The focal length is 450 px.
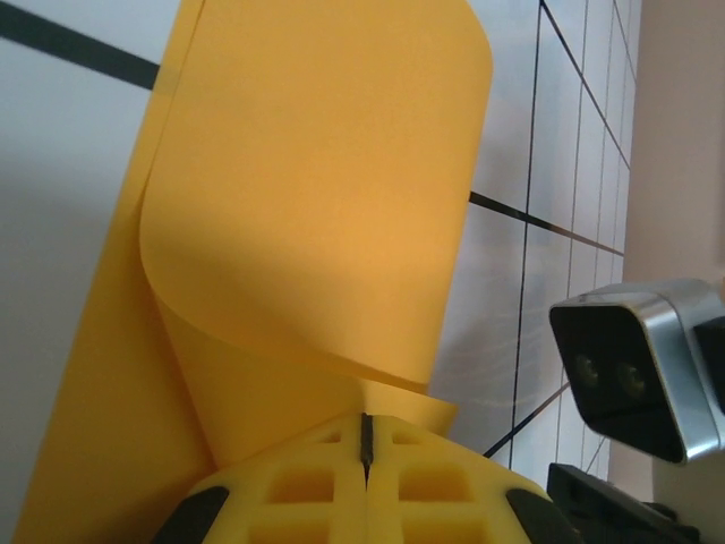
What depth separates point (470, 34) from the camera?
0.466ft

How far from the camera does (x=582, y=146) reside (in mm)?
298

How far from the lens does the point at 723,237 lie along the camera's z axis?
0.526 m

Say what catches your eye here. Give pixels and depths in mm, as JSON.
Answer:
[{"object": "paper", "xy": [318, 193], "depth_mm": 90}]

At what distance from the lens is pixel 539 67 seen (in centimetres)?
20.9

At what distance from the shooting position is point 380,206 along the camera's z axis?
0.352ft

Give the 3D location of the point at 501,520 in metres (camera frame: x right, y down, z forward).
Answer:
(0.018, 0.031, 0.057)

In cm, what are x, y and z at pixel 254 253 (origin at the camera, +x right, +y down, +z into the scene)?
(-1.8, -0.4, 7.8)

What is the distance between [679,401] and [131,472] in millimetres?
116

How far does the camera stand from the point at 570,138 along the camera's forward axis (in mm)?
266

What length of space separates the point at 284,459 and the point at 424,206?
0.078 metres

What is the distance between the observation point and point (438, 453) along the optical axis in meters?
0.074

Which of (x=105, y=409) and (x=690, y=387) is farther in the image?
(x=690, y=387)

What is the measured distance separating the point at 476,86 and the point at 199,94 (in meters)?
0.107

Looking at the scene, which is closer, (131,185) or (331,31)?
(131,185)

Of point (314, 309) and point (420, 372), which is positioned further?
point (420, 372)

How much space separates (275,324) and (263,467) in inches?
0.96

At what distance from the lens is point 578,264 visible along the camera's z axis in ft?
1.013
